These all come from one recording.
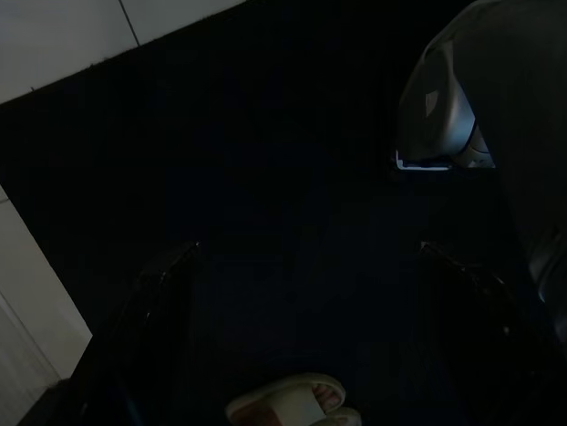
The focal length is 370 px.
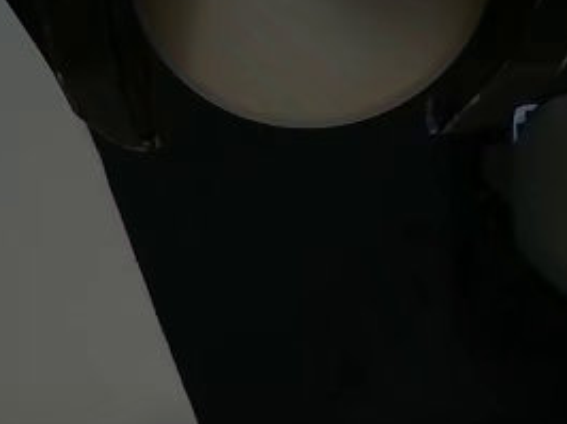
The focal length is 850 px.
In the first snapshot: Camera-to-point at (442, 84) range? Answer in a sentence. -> The range from the camera to the point at (442, 84) is 19.4cm.
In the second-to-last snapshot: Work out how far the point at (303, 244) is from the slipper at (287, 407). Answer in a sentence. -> In the real scene, the point at (303, 244) and the slipper at (287, 407) are separated by 20.2cm, point to point.
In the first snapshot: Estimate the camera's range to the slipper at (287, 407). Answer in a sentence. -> The z-distance from the camera to the slipper at (287, 407) is 44.0cm.
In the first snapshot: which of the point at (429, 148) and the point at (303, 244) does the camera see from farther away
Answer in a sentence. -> Between the point at (429, 148) and the point at (303, 244), the more distant from the lens is the point at (303, 244).
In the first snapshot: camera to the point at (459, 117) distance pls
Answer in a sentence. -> The range from the camera to the point at (459, 117) is 18.6cm.
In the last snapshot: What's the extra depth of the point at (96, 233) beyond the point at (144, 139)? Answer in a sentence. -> Taking the point at (144, 139) as the reference, the point at (96, 233) is farther away by 42.4cm.
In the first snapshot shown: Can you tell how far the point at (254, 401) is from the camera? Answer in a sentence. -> The camera sees the point at (254, 401) at a depth of 44.9cm.
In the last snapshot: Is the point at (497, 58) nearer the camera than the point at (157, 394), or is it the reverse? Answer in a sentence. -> The nearer to the camera, of the point at (497, 58) and the point at (157, 394), is the point at (497, 58).
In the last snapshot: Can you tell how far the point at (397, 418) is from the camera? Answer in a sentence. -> The distance from the camera to the point at (397, 418) comes out to 48.9cm.
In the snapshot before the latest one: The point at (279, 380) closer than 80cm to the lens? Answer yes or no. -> Yes
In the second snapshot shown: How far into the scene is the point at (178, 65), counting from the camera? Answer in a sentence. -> From the lens, the point at (178, 65) is about 8.4cm away.
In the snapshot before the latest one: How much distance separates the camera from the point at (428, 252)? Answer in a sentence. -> Judging by eye, the point at (428, 252) is 9.9cm from the camera.
